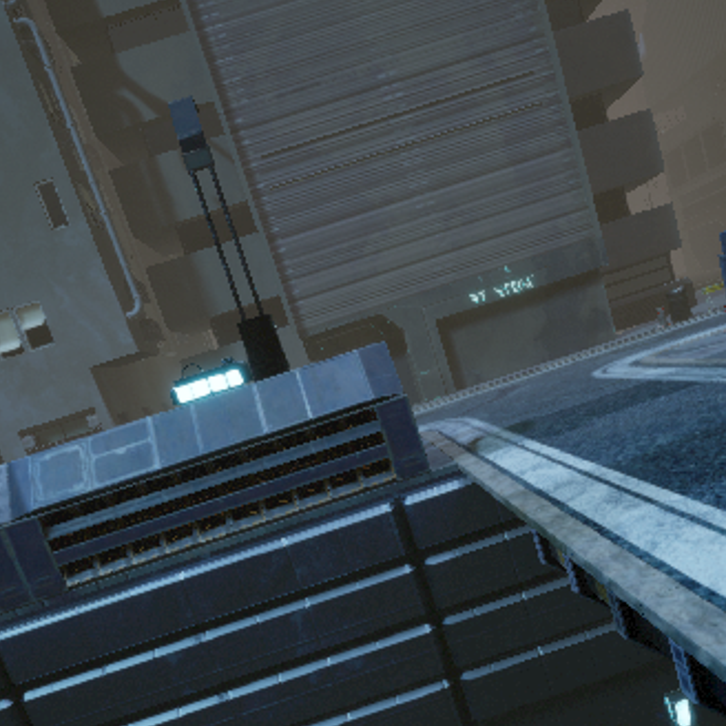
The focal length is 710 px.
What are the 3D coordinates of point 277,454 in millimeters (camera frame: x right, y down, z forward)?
(-1202, 1385, 10153)

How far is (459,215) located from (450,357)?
3940 mm

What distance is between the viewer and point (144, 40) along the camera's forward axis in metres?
24.2

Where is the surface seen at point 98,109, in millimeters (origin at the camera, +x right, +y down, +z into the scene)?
(-7888, -7297, 23635)

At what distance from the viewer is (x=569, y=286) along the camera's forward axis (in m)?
21.4

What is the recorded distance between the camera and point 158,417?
1063 cm

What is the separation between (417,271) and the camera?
20968mm

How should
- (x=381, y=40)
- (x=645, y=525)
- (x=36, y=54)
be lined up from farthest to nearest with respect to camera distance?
(x=36, y=54) > (x=381, y=40) > (x=645, y=525)

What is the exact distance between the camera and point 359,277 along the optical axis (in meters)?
20.9

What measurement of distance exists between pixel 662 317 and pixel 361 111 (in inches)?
403

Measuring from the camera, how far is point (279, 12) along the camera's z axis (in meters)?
20.9

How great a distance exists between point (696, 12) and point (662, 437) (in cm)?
4717

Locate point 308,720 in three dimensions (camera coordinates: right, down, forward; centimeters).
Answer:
(-80, 526, 967)

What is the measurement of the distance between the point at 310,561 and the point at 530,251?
1401 cm

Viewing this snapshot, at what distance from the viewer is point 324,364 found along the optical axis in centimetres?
1074

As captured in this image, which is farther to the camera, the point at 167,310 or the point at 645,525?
the point at 167,310

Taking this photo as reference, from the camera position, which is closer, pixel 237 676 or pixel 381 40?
pixel 237 676

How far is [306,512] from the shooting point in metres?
10.2

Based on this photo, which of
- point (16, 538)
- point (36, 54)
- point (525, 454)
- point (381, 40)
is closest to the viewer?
point (525, 454)

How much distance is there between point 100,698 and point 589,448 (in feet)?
24.7

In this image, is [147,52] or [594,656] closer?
[594,656]

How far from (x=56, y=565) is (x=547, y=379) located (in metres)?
11.7

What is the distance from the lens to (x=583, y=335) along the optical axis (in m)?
21.4
